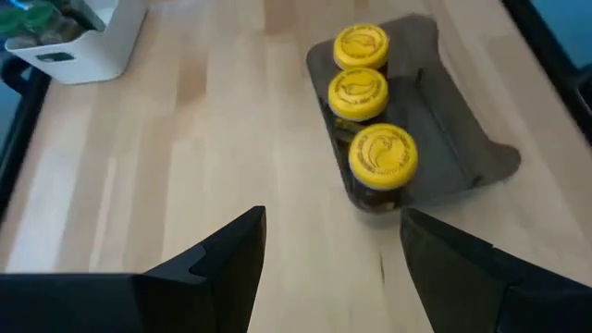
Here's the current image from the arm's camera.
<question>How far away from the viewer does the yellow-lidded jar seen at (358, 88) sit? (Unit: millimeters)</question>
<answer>Depth: 248 mm.</answer>
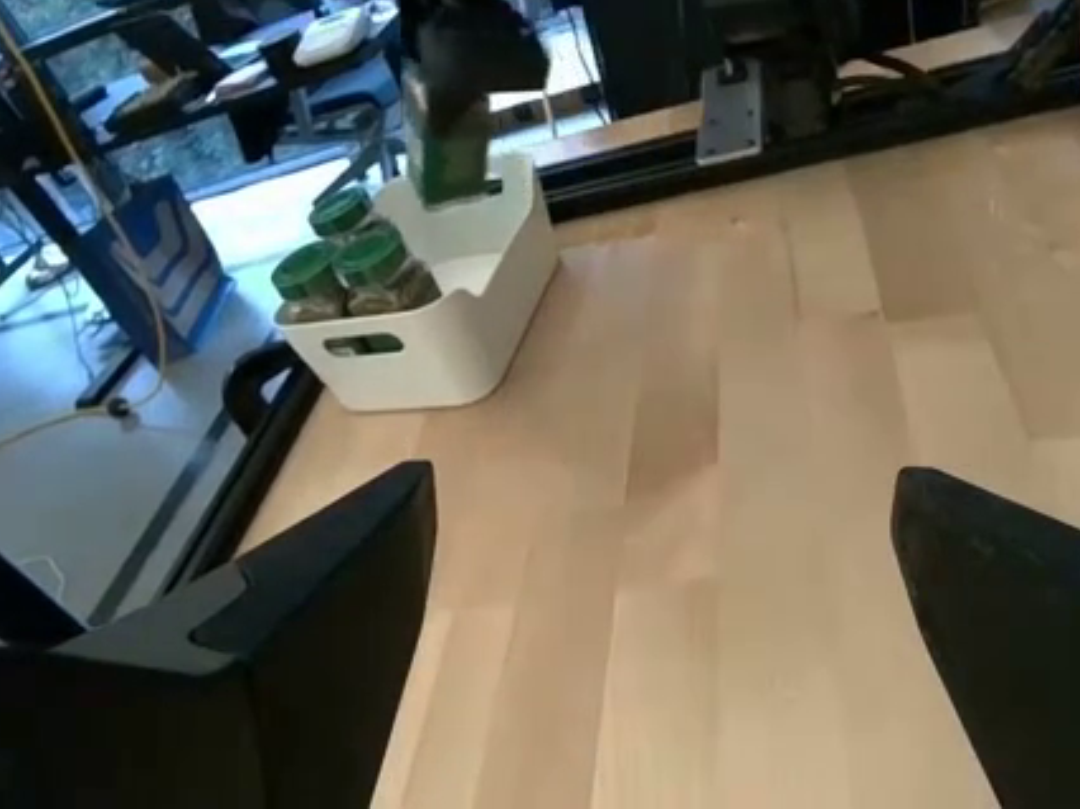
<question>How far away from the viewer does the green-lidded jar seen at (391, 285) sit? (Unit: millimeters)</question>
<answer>Depth: 484 mm.</answer>
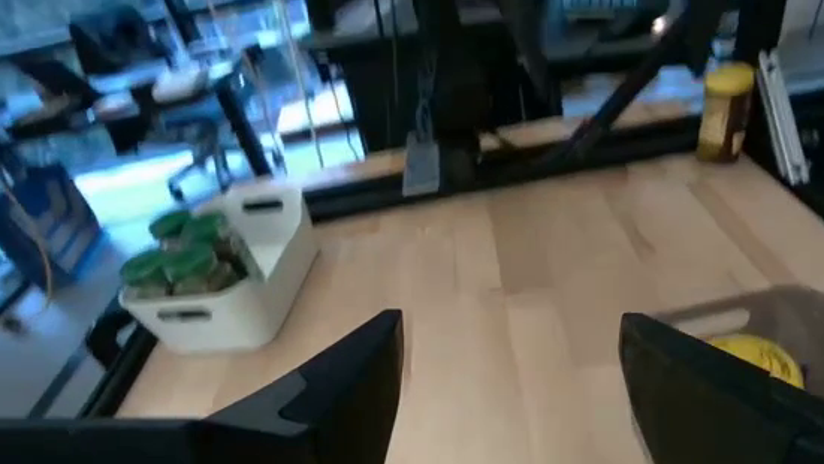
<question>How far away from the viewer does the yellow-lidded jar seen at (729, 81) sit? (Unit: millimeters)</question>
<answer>Depth: 540 mm.</answer>
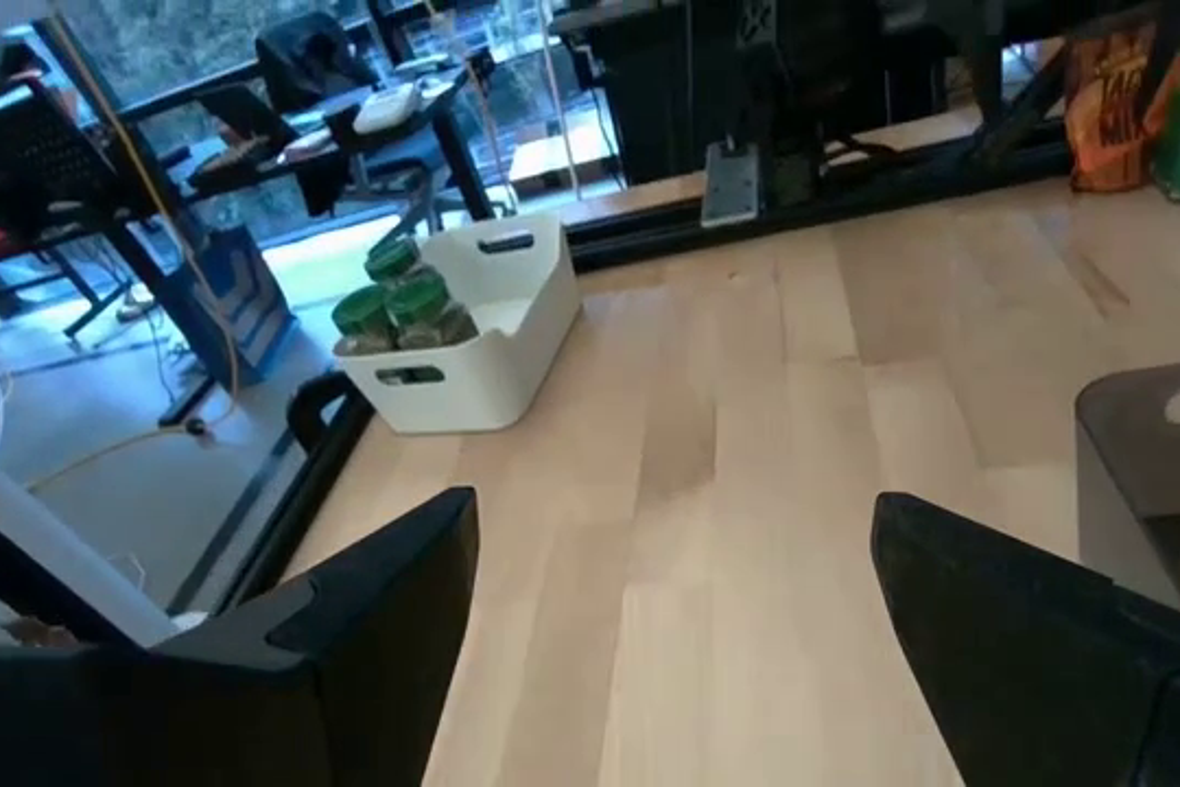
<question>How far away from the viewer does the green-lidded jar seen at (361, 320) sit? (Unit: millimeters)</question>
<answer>Depth: 485 mm.</answer>
